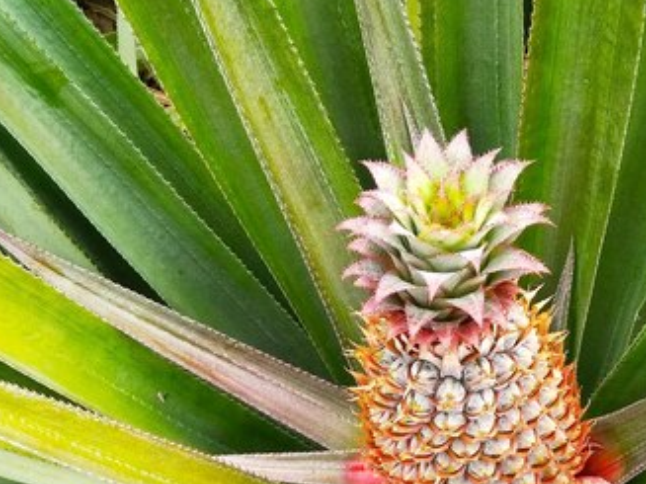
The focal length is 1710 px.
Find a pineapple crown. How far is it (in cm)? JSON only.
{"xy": [441, 238], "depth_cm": 68.7}
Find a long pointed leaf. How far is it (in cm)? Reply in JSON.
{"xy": [200, 348], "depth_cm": 75.3}
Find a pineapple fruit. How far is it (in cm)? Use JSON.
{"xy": [469, 374], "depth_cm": 73.5}
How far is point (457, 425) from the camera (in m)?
0.740
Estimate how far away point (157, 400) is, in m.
0.809
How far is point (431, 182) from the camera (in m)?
0.704
